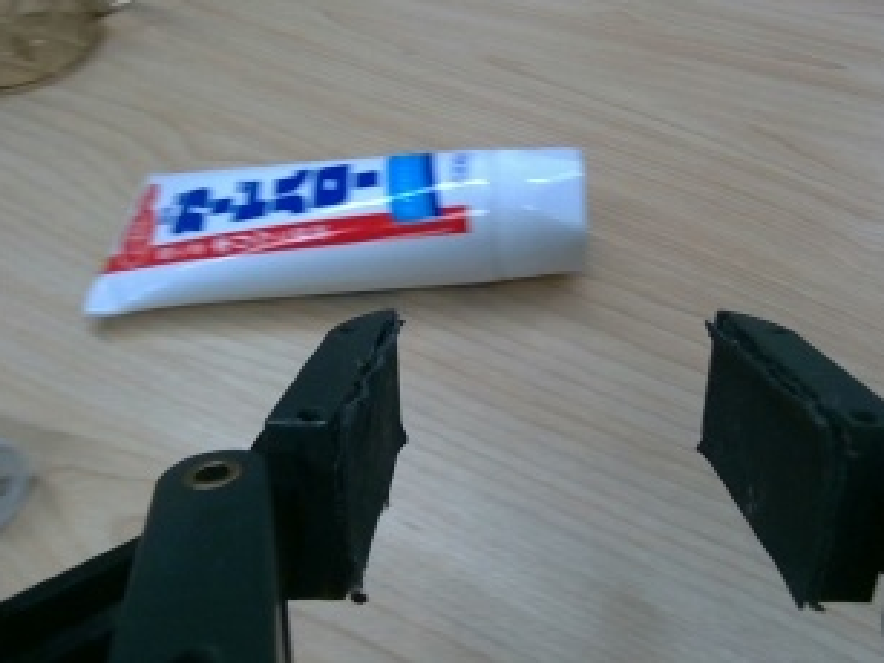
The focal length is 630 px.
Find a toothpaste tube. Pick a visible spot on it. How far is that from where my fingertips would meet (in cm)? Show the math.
Where the fingertips would meet: pixel (549, 353), depth ≈ 11.2 cm
Toothpaste tube: pixel (453, 217), depth ≈ 17.5 cm
Ahead = object depth - fingertip depth = 17.5 - 11.2 = 6.3 cm
Right of the fingertips ≈ -2.2 cm
Down from the fingertips ≈ -3.4 cm
Straight-line distance = √(ahead² + right² + down²) = √(6.3² + (-2.2)² + (-3.4)²) = 7.5 cm
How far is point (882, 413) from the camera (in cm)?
6.9
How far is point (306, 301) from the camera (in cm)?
19.9
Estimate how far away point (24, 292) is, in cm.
20.4
